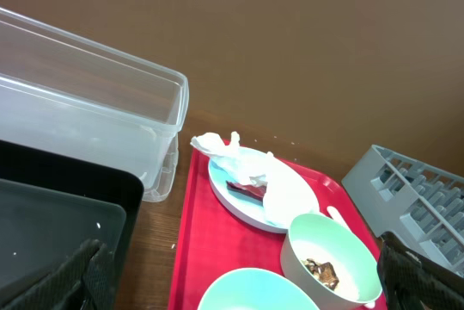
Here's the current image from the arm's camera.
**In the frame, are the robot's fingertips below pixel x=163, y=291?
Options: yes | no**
no

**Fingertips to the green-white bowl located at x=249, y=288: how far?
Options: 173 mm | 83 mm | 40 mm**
173 mm

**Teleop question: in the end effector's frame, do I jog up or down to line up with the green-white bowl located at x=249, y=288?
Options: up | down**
down

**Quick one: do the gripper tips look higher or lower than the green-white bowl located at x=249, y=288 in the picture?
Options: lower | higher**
higher

